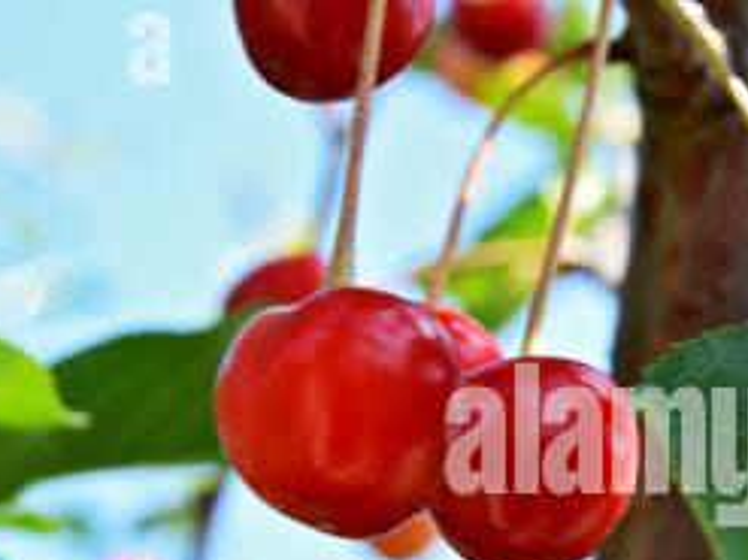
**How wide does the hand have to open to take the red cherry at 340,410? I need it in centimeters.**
2.1 centimeters.

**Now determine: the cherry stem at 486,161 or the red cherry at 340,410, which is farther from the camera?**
The cherry stem.

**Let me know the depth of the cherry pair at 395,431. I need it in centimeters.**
32.2 centimeters.

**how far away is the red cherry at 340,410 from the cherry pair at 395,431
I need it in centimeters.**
0.5 centimeters.

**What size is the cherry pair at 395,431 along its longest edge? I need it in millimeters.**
40 millimeters.

